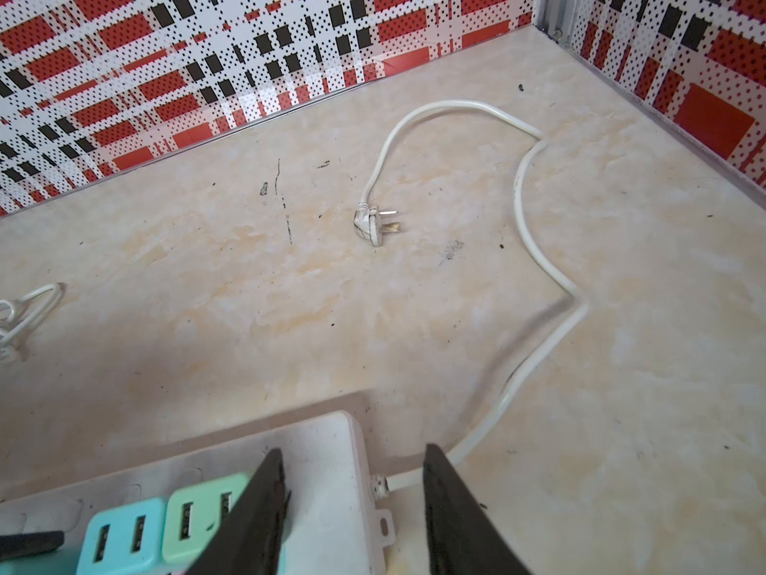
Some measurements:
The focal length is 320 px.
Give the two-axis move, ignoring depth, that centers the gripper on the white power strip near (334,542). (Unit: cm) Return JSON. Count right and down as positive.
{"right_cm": -0.7, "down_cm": 9.1}
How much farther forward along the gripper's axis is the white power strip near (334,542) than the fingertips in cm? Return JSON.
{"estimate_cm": 2.9}
